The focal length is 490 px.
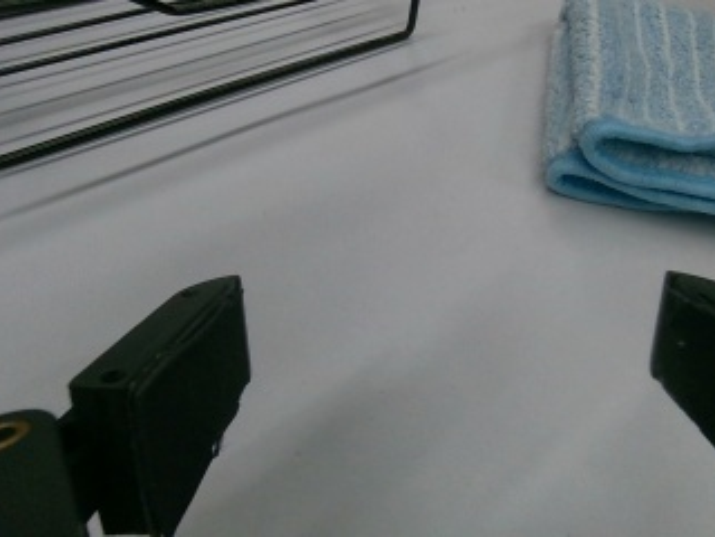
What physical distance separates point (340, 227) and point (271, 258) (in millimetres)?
27

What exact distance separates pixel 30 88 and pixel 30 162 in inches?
1.92

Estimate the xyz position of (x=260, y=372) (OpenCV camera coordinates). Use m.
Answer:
(-0.028, 0.030, 0.144)

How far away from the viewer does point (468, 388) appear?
14.1 cm

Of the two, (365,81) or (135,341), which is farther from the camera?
(365,81)

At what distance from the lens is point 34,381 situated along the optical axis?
14.1 cm

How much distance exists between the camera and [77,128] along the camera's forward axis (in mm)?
204

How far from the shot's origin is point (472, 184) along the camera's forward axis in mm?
192

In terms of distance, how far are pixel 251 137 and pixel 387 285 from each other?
0.090 metres

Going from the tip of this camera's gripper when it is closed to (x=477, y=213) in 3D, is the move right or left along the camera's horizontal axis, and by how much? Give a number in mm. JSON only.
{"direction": "right", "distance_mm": 26}

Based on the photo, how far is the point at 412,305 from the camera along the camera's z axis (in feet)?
0.519

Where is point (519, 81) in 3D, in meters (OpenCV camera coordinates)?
(0.082, -0.094, 0.237)

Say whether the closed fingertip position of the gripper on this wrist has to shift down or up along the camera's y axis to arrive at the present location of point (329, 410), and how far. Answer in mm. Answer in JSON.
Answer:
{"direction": "down", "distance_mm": 32}

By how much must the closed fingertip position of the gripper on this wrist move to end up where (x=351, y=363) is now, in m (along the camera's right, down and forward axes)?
(-0.021, 0.021, 0.034)

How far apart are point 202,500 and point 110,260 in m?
0.085

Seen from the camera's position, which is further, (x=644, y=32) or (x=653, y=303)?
(x=644, y=32)

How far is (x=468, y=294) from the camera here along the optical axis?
0.529 ft

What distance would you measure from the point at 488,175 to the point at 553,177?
0.026 m

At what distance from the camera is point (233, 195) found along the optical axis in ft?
0.607

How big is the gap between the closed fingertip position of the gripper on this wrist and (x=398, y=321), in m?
0.044

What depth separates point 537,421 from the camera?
0.136m

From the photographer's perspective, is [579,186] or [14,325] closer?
[14,325]

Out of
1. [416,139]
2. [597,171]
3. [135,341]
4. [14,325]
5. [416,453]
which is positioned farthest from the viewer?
[416,139]

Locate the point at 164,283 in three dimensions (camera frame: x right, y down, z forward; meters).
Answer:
(-0.061, 0.005, 0.161)

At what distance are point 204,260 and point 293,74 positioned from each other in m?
0.112

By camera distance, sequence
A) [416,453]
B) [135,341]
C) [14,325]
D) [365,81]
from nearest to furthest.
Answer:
[135,341] < [416,453] < [14,325] < [365,81]

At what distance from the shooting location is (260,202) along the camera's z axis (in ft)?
0.602
